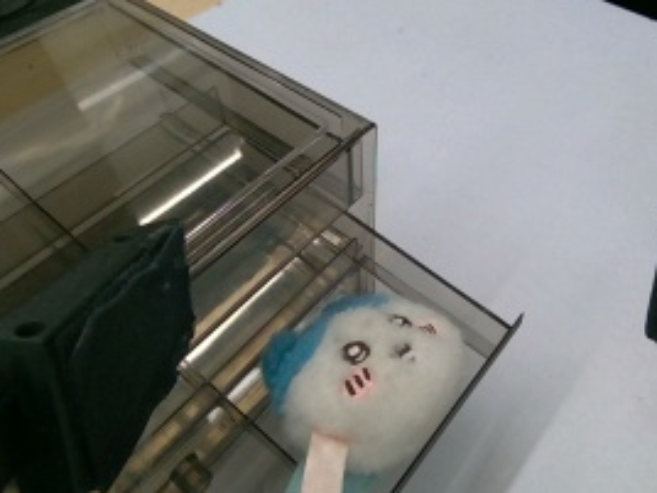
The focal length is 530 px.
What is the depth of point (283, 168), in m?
0.150
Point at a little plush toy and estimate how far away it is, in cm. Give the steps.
Position in the image: (361, 371)
Edge pixels: (360, 295), (366, 489)
Size in the image = sqrt((366 - 360)**2 + (489 - 295)**2) = 194 px
Physical size ~ 5.7 cm
Depth = focal length * physical size / size in the image = 530 * 5.7 / 194 = 15.6 cm
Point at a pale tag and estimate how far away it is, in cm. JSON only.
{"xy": [329, 450], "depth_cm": 13.6}
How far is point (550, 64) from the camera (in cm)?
35.4
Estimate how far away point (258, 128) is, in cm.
19.0
